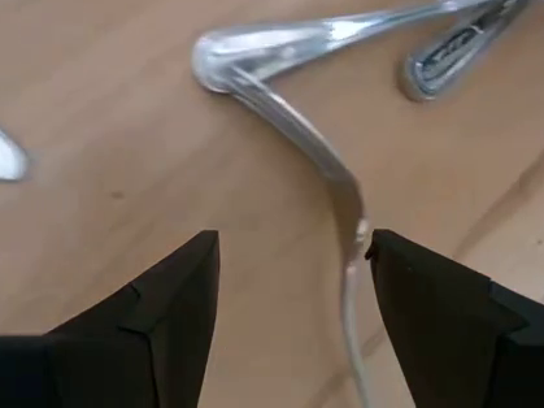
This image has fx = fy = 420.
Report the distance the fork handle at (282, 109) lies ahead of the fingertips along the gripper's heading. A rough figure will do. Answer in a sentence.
Along the tool axis, the fork handle at (282, 109) sits beyond the tool tip by 2 inches.
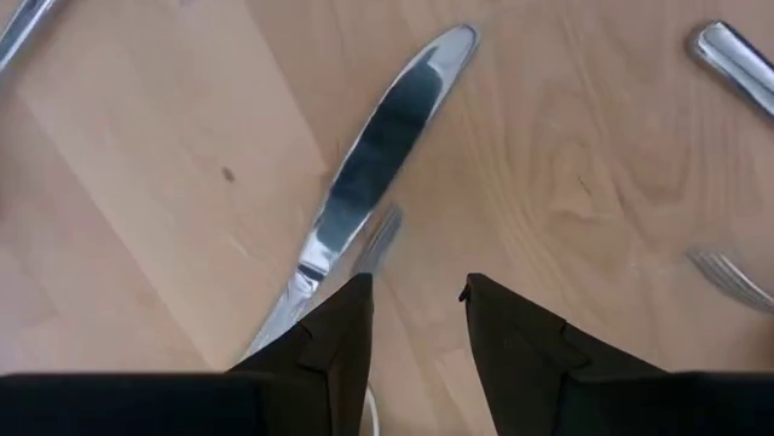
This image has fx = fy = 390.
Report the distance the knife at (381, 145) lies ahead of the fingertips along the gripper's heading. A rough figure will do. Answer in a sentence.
Along the tool axis, the knife at (381, 145) sits beyond the tool tip by 2 inches.
